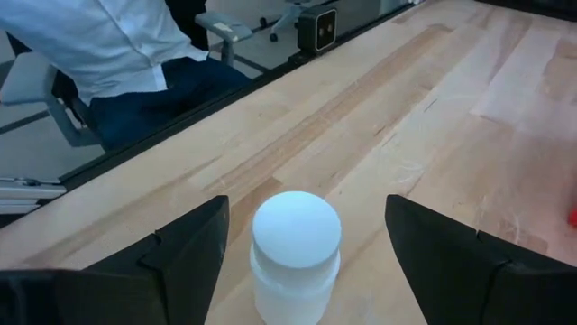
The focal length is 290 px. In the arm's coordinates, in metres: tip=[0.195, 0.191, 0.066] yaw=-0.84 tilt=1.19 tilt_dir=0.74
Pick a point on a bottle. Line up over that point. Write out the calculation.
Bottle: pixel (295, 254)
Spot straight below the gripper: (314, 223)
Error right in the picture ~ -0.008 m
Error up in the picture ~ -0.013 m
Picture right, in the arm's axes = (cos(yaw), sin(yaw)) = (cos(-0.84), sin(-0.84)) = (0.667, -0.745)
Picture up, in the arm's axes = (-sin(yaw), cos(yaw)) = (0.745, 0.667)
Move = error right * picture right + error up * picture up = -0.008 * (0.667, -0.745) + (-0.013) * (0.745, 0.667) = (-0.015, -0.003) m
Goal = tip + move = (0.195, 0.191) + (-0.015, -0.003) = (0.180, 0.188) m
Length of the move = sqrt((-0.015)**2 + (-0.003)**2) = 0.015 m
Lined up to begin with (within 0.02 m)? 0.015 < 0.02, so yes
